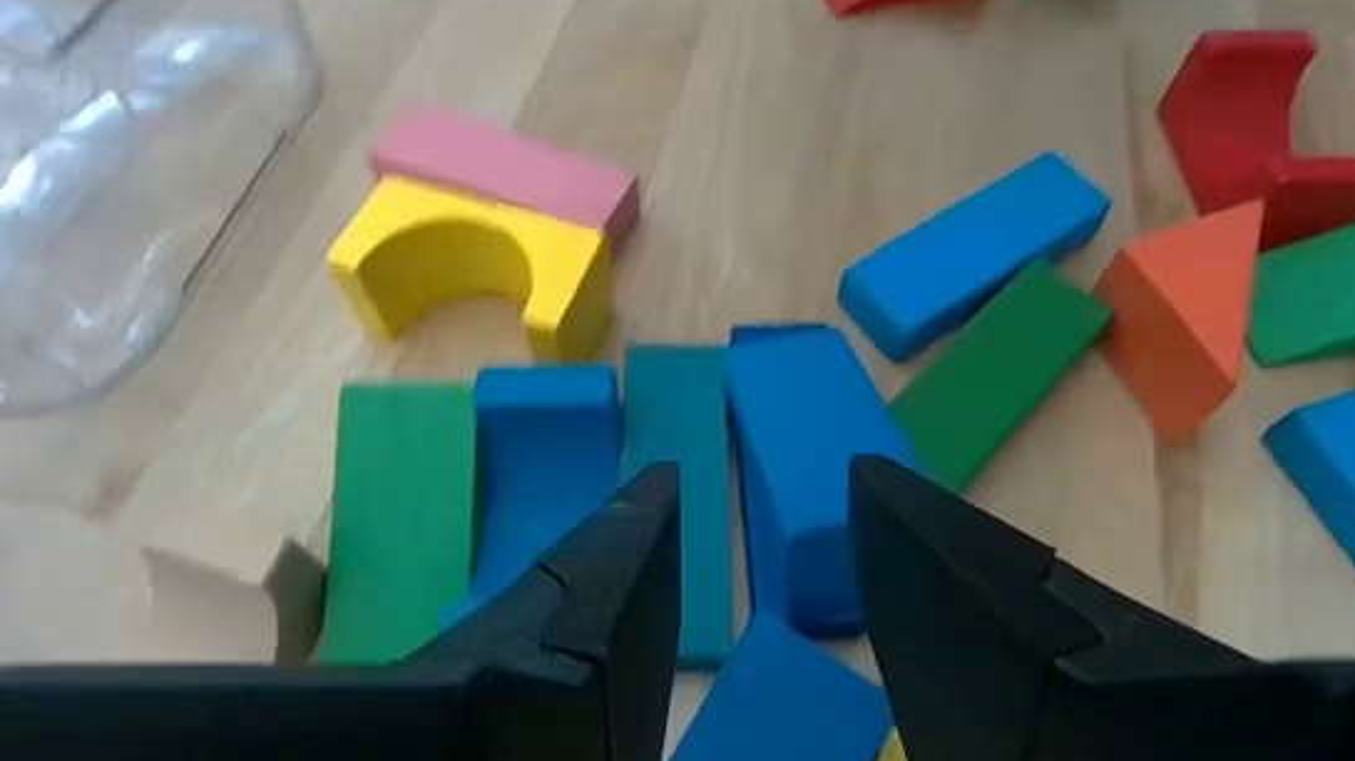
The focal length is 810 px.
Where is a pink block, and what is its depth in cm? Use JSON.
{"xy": [503, 165], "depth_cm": 21.7}
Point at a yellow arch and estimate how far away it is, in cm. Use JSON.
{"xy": [473, 264], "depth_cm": 20.3}
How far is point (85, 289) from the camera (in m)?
0.213
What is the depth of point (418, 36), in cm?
26.9
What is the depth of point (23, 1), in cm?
15.2
